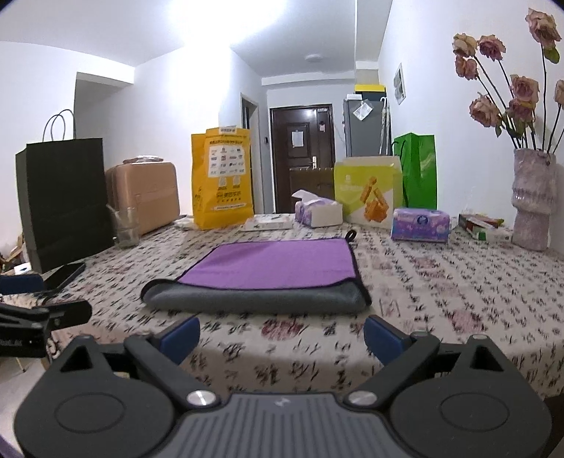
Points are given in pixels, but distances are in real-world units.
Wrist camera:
* **straight-line distance pixel (295, 188) to pixel (408, 247):** 1.08 m.
* **depth reading for pixel (182, 99):** 3.02 m.
* **range to pixel (172, 87):** 3.02 m.
* **pixel (241, 303) distance from pixel (172, 87):** 3.59 m.
